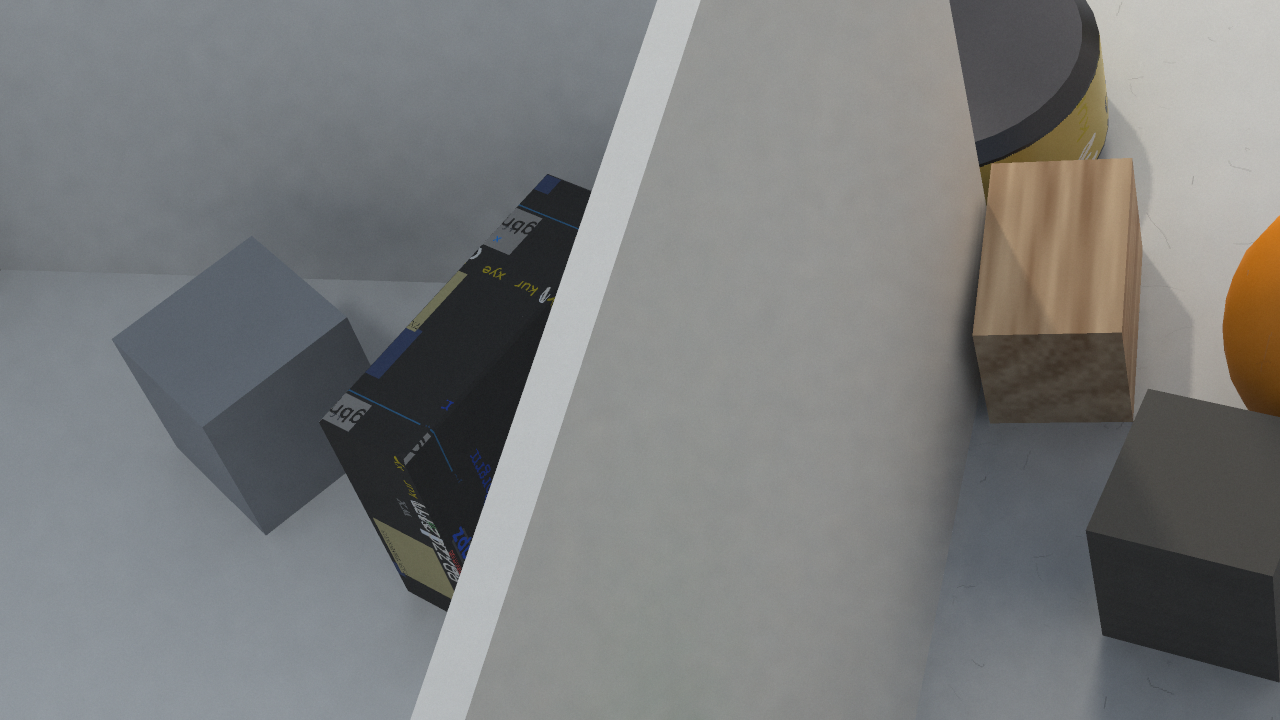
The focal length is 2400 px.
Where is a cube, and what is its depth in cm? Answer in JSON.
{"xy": [248, 379], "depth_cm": 58.6}
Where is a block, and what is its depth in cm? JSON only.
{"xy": [1059, 292], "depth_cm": 56.3}
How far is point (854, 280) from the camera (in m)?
0.469
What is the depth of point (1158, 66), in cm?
65.1
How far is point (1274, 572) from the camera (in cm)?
49.2
